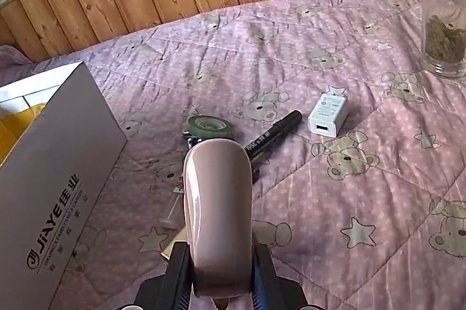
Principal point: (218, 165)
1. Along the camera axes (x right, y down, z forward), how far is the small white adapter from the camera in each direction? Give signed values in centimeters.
[10.3, -4.7, 29.8]
